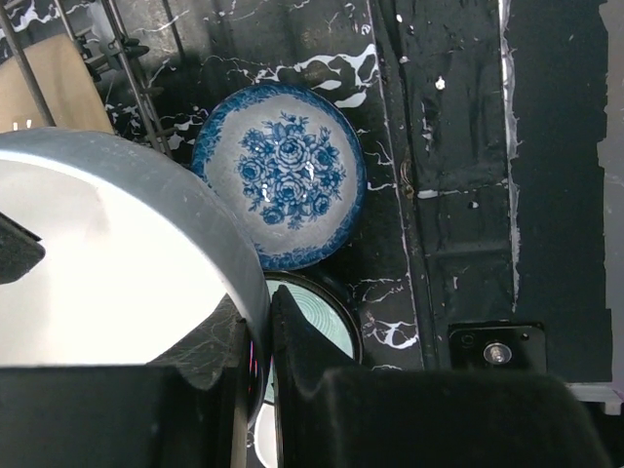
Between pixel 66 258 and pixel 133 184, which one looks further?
pixel 66 258

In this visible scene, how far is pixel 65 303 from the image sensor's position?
14.6 centimetres

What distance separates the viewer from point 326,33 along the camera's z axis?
0.299 meters

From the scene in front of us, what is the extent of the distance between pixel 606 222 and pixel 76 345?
1.093 ft

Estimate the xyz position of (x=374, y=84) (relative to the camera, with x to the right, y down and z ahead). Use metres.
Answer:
(0.044, -0.106, 0.305)

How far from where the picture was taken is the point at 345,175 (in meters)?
0.288

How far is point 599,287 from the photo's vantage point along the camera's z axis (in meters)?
0.324

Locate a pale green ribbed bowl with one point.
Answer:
(320, 322)

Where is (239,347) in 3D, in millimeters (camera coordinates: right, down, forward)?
(-15, 23, 85)

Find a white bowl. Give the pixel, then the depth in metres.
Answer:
[57, 263], 0.143 metres

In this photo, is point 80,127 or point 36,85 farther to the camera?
point 80,127

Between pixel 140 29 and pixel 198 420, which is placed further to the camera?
pixel 140 29

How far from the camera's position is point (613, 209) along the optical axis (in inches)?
11.98

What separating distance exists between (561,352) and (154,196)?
1.171ft

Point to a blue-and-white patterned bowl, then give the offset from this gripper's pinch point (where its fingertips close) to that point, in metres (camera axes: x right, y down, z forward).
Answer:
(281, 185), offset (-0.005, -0.055, 0.166)

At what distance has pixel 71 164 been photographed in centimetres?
8.7

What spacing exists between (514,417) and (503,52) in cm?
30.2

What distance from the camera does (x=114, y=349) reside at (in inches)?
5.93

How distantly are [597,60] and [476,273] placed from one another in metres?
0.158

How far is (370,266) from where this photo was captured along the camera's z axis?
0.354m
